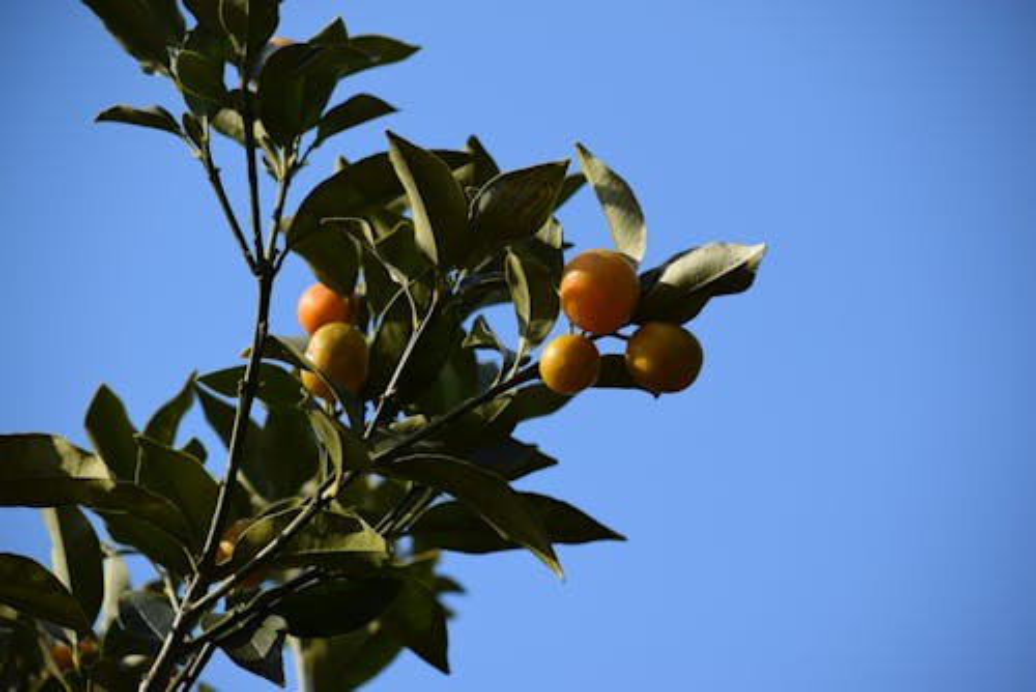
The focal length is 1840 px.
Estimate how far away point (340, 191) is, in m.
0.767
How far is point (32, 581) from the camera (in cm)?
71.5
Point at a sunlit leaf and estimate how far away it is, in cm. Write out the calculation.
Pixel: (697, 280)
Endpoints: (635, 311), (765, 247)
Span in pixels = sqrt((765 - 635)^2 + (311 - 247)^2) = 145 px
True span ≈ 5.5 cm
Distance = focal length * true span / span in pixels = 1840 * 5.5 / 145 = 69.8 cm
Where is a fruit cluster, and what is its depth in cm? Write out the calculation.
Pixel: (608, 313)
Endpoints: (560, 289), (688, 386)
Span in pixels = sqrt((688 - 560)^2 + (386 - 289)^2) = 161 px
True span ≈ 6.0 cm
Distance = focal length * true span / span in pixels = 1840 * 6.0 / 161 = 68.6 cm
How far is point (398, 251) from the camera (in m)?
0.738
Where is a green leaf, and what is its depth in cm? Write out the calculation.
Pixel: (487, 541)
Endpoints: (411, 529), (620, 535)
Span in pixels = sqrt((620 - 411)^2 + (535 - 529)^2) = 209 px
True span ≈ 9.0 cm
Distance = focal length * true span / span in pixels = 1840 * 9.0 / 209 = 79.2 cm
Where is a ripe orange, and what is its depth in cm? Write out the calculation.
Pixel: (599, 291)
Endpoints: (593, 332), (606, 251)
Span in pixels = sqrt((606 - 593)^2 + (332 - 251)^2) = 82 px
True span ≈ 3.1 cm
Distance = focal length * true span / span in pixels = 1840 * 3.1 / 82 = 69.6 cm
